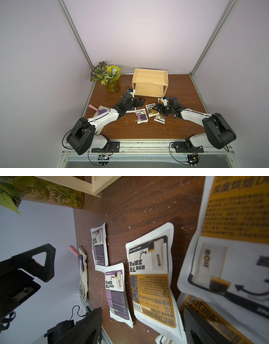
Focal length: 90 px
Input: How far the fingers are from the purple pouch near 117,292? [millimetres] Format: JSON
Output: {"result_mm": 113}
Input: How far the fingers are from the orange pouch near 152,286? [millimetres] Format: JSON
Output: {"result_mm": 35}
